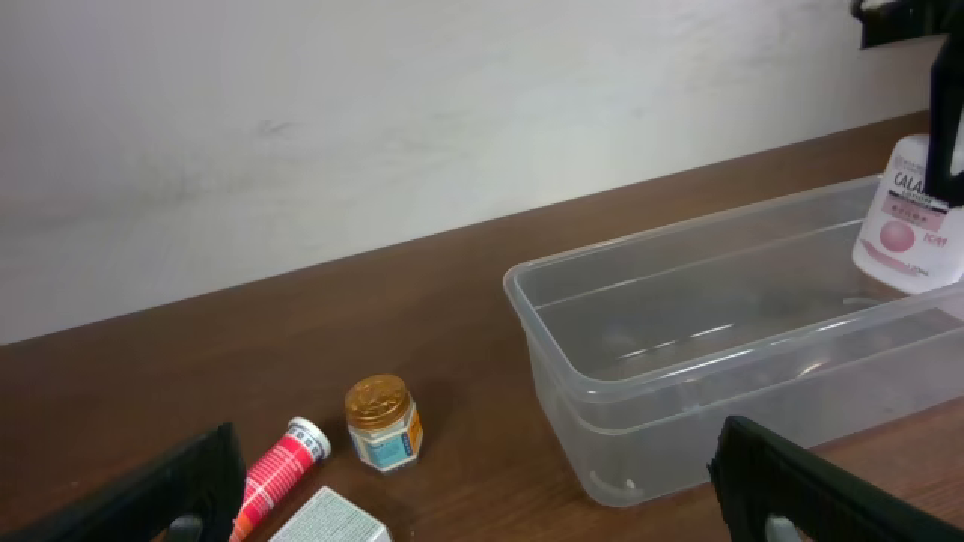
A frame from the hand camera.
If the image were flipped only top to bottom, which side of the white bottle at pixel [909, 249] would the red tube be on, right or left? left
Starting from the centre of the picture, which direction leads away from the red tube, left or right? right
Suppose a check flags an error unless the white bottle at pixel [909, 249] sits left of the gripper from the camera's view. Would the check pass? no
